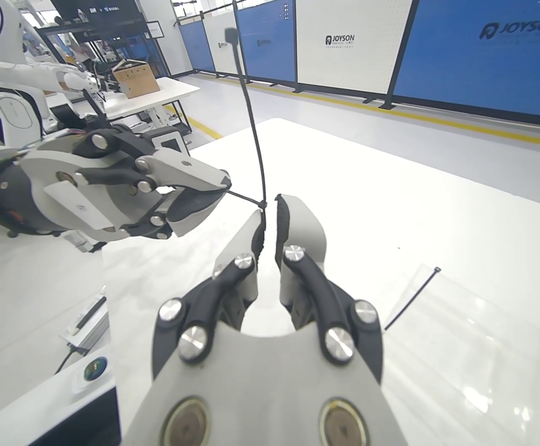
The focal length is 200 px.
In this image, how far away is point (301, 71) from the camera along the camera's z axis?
2662 millimetres

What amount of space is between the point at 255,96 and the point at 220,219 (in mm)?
3122

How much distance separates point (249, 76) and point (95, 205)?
4.167m

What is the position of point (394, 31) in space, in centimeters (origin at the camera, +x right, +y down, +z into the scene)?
(113.1, -168.7, 175.2)

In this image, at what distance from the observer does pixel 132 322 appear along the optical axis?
0.242 m

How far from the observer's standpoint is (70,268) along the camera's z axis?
1181 millimetres

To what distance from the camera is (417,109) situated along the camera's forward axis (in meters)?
1.947

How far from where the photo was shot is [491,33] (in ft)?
4.481

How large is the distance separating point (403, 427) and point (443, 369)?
0.064 meters

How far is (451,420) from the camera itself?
0.502 ft

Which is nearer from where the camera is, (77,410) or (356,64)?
(77,410)

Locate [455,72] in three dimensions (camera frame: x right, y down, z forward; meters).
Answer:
(1.569, -1.207, 1.618)

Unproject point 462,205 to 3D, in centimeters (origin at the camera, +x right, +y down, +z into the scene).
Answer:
(30.4, -1.3, 30.3)

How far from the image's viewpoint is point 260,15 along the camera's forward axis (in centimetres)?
266.8

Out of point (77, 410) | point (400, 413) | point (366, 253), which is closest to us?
point (400, 413)

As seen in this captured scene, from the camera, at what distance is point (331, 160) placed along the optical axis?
441 mm

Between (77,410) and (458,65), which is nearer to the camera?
(77,410)

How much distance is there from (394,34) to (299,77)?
1.253 meters

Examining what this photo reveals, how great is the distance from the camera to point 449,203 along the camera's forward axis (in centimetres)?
31.0

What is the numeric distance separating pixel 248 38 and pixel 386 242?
4014mm

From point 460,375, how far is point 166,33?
6.362 metres

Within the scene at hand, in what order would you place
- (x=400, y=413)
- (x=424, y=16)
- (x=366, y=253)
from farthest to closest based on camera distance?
(x=424, y=16) > (x=366, y=253) > (x=400, y=413)

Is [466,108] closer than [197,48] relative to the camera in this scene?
Yes
